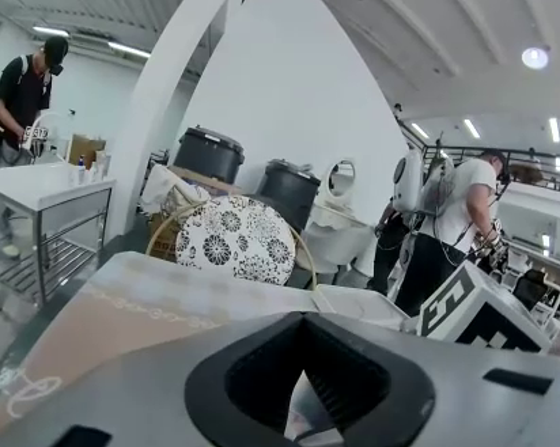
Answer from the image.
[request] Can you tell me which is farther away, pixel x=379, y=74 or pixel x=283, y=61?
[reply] Pixel x=379, y=74.
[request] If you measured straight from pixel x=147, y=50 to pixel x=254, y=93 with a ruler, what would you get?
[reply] 2.76 meters.
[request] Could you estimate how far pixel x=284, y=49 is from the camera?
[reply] 2.07 meters.
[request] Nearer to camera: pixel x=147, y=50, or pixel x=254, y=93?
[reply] Pixel x=254, y=93.
